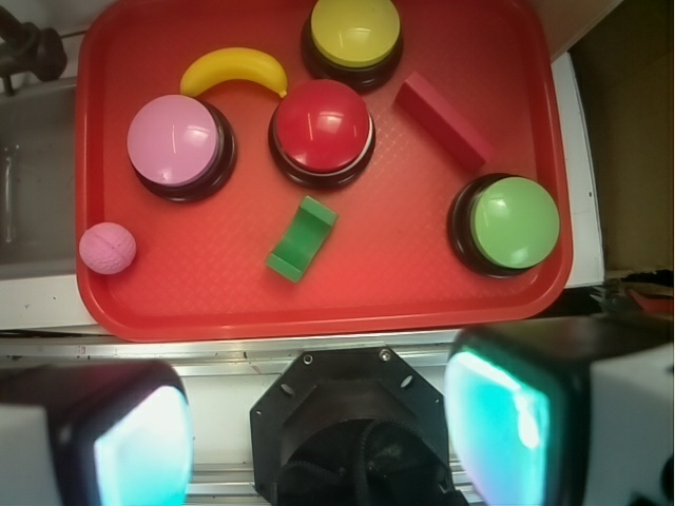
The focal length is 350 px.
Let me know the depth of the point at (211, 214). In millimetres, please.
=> Around 310 mm
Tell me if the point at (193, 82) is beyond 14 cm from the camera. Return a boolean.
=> True
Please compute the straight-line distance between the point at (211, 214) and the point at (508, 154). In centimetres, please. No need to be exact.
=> Around 27 cm
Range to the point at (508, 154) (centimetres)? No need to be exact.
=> Around 31 cm
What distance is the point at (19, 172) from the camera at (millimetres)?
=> Around 326 mm
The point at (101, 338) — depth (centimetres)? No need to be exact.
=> Around 31 cm
